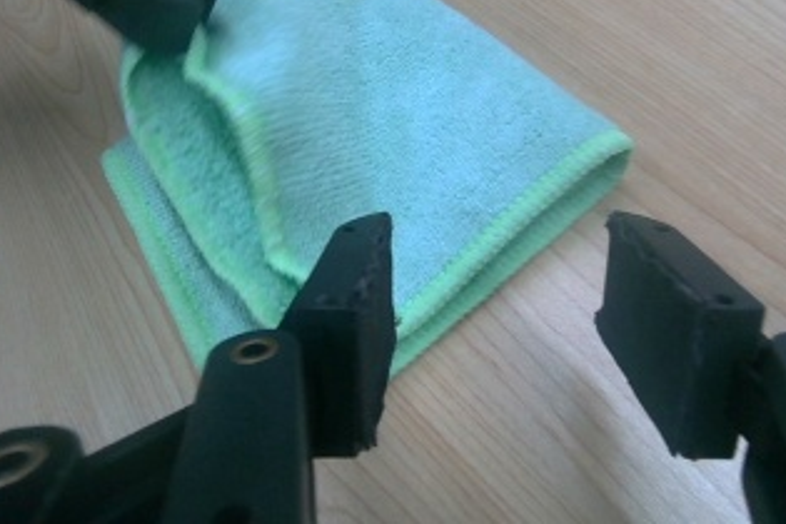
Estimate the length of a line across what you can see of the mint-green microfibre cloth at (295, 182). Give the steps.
True size ≈ 13.3 cm
Endpoints: (165, 293), (480, 28)
Apparent size = sqrt((480 - 165)^2 + (293 - 28)^2) = 412 px
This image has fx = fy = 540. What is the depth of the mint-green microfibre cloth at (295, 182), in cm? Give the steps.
Depth = focal length * true size / apparent size = 540 * 13.3 / 412 = 17.4 cm
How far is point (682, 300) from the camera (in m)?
0.075
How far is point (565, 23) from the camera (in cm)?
20.6
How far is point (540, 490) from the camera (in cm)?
12.8
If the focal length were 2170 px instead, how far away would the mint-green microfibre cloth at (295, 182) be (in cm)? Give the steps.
Depth = focal length * true size / apparent size = 2170 * 13.3 / 412 = 70.1 cm
